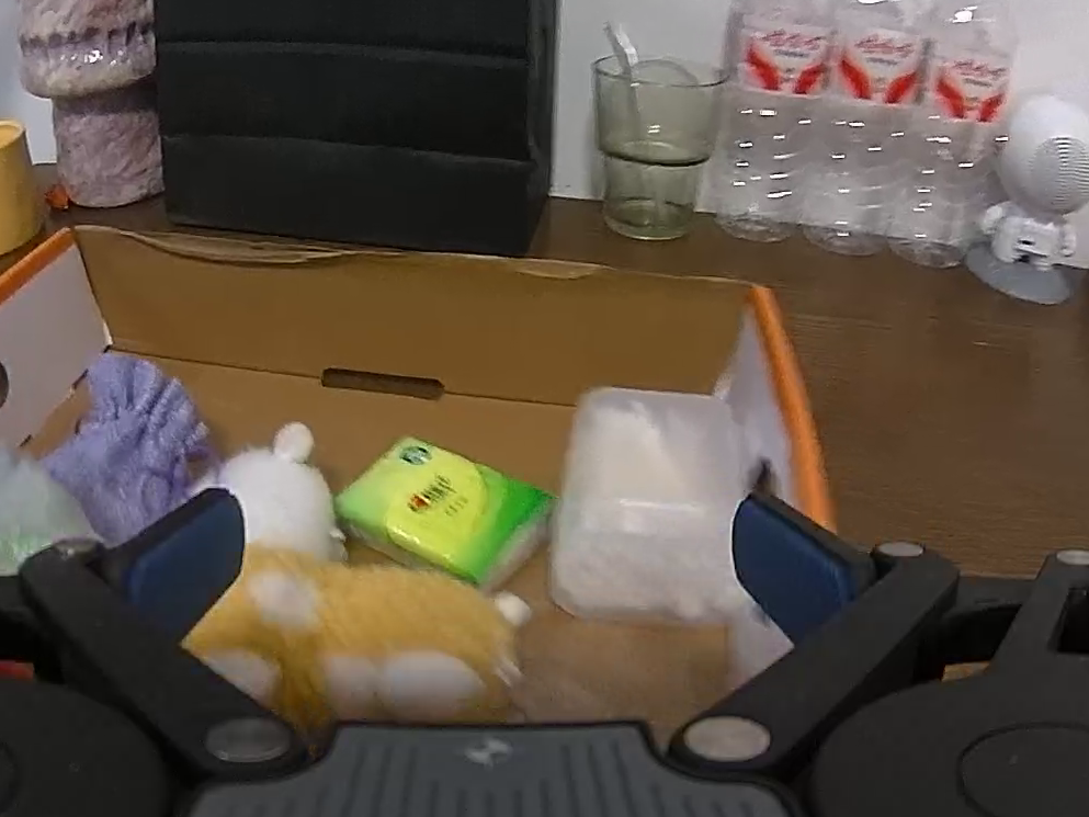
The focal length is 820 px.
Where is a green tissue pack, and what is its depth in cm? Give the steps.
Position in the image: (424, 503)
Opposite edges: (359, 478), (533, 549)
Size in pixels = sqrt((533 - 359)^2 + (549 - 478)^2) = 188 px
Real size: about 7.0 cm
Distance = focal length * real size / size in pixels = 820 * 7.0 / 188 = 30.5 cm
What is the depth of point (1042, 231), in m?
0.47
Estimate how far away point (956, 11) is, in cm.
43.6
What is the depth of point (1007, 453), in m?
0.34
